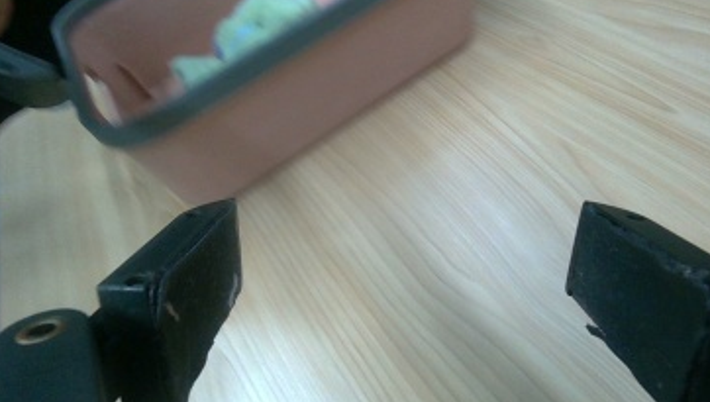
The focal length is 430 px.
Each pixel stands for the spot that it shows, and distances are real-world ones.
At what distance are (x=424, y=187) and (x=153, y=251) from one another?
0.197m

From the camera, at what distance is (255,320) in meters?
0.233

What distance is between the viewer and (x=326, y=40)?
0.241m

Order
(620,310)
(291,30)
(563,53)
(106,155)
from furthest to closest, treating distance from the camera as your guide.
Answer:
(106,155), (563,53), (291,30), (620,310)

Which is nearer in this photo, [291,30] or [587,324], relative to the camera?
[587,324]

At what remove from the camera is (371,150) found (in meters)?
0.281

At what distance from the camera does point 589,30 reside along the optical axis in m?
0.292

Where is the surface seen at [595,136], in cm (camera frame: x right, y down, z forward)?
(13.8, -3.7, 24.2)

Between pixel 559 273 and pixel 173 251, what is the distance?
0.614 ft

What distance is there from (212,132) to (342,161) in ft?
0.275

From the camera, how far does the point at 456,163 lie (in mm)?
257

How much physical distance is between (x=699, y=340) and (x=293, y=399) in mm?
179

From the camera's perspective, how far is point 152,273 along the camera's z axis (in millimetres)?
65

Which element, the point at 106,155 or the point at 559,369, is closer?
the point at 559,369

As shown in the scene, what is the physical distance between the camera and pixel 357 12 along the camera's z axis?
237 millimetres

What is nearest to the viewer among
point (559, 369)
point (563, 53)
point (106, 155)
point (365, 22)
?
point (559, 369)

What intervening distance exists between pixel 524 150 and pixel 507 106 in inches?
1.49

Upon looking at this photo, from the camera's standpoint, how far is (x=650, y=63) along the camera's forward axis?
0.262 m

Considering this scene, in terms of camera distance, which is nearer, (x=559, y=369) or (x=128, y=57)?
(x=559, y=369)

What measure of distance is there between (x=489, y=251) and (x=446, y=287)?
0.029m

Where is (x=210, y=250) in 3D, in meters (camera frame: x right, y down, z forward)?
(-0.027, 0.009, 0.081)

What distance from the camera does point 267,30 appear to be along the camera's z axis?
30.2 centimetres

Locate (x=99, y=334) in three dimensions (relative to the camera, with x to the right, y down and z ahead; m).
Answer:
(-0.038, 0.020, 0.064)
